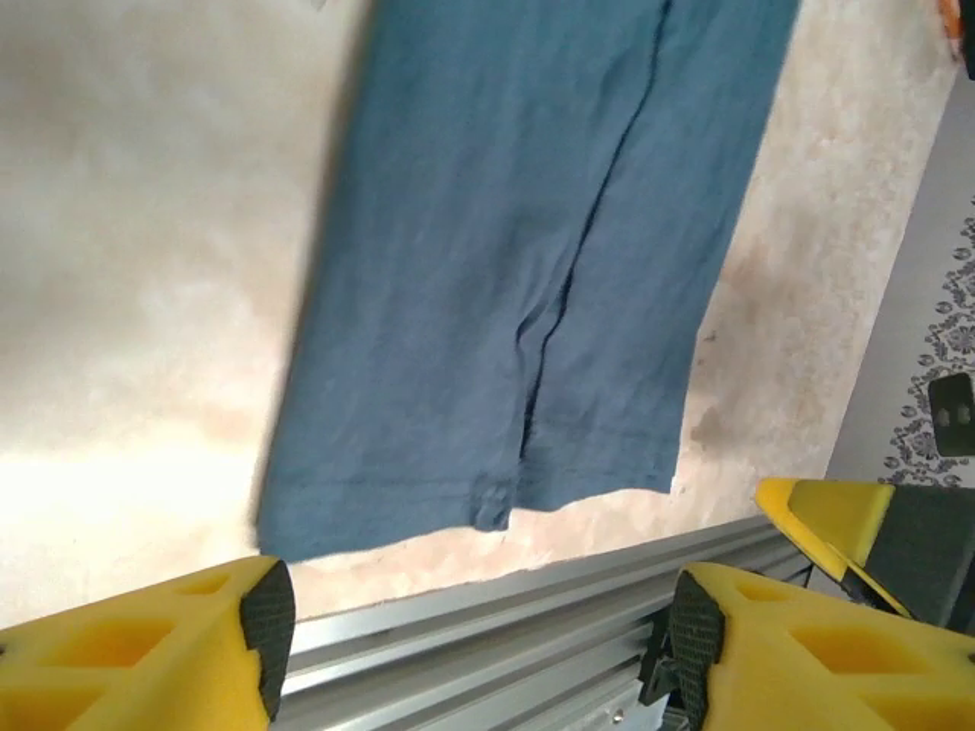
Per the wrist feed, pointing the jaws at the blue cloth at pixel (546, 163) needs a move up.
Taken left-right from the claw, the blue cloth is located 2.2cm right.
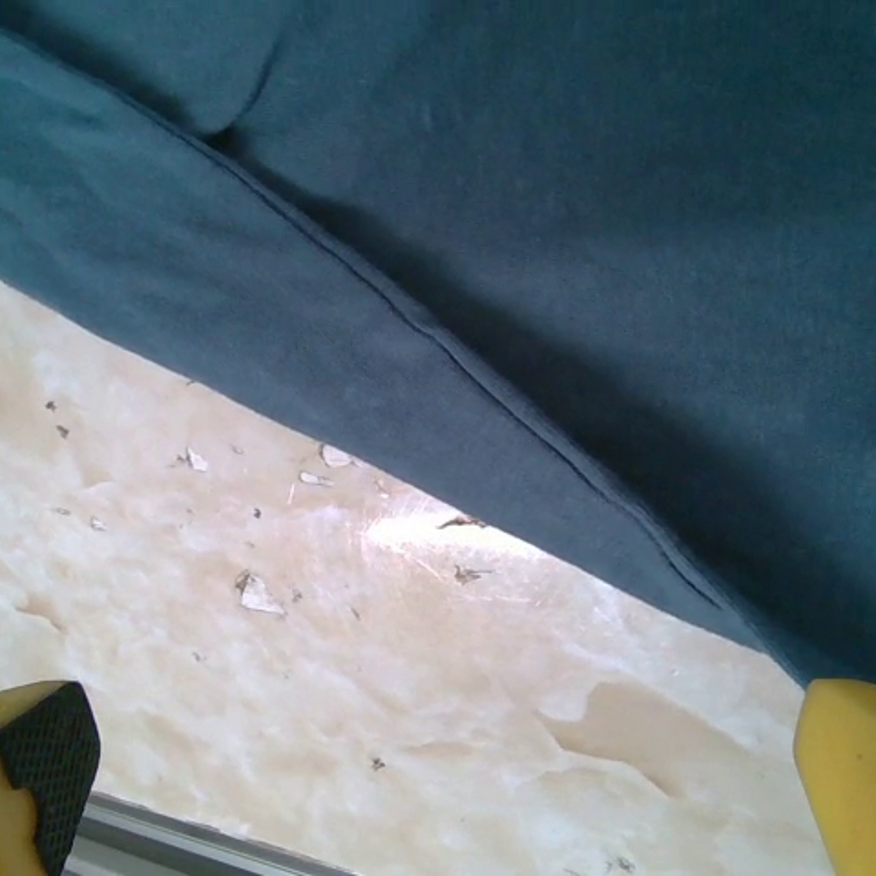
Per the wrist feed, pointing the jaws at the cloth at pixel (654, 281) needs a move up.
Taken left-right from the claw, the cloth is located 3.9cm right.
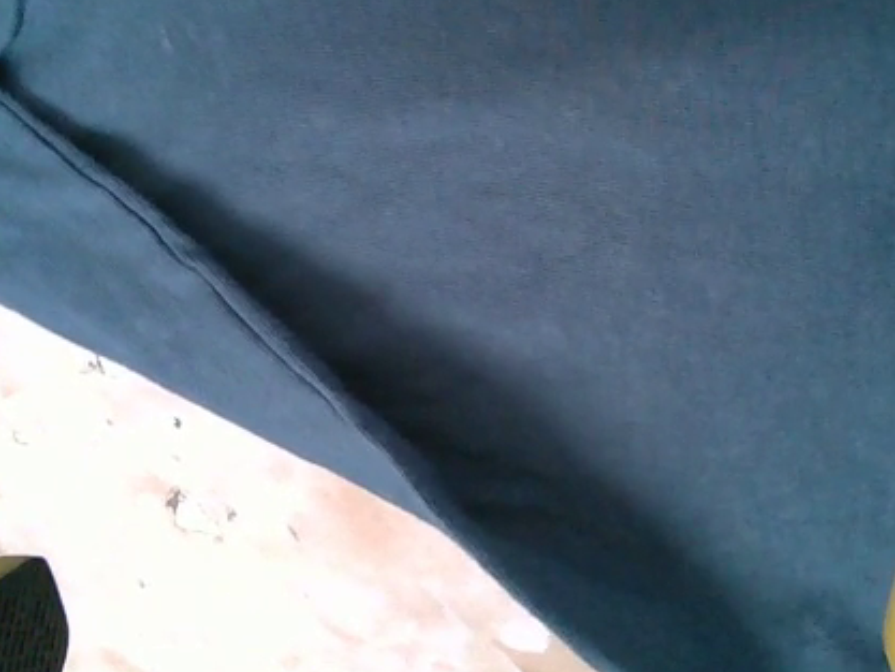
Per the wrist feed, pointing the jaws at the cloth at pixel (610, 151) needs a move up.
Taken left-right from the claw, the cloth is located 2.1cm right.
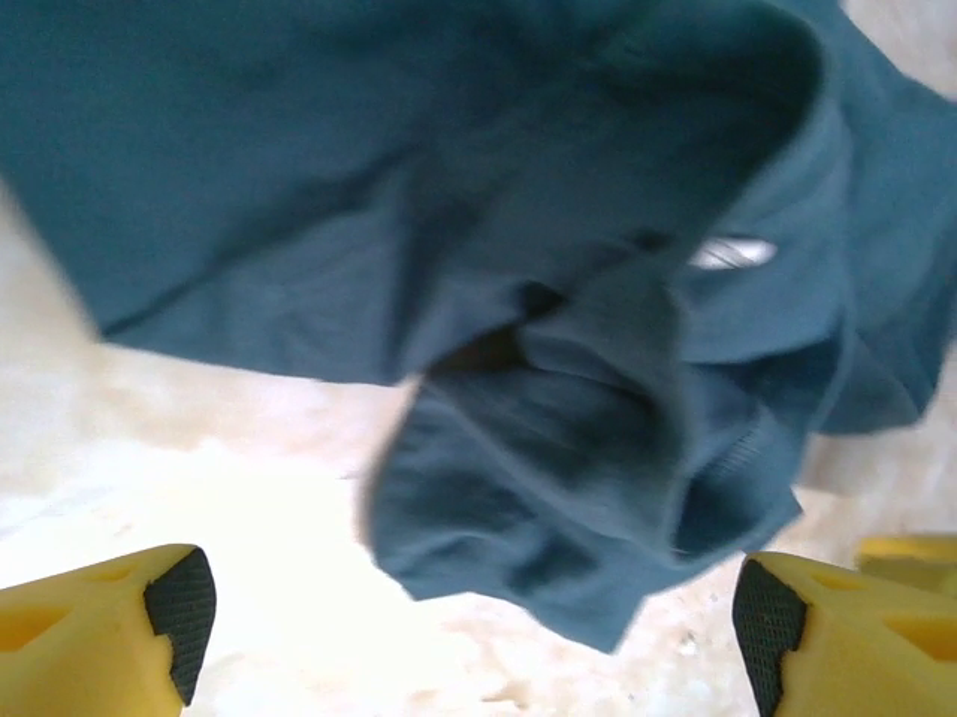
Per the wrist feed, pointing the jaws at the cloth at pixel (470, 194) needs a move up.
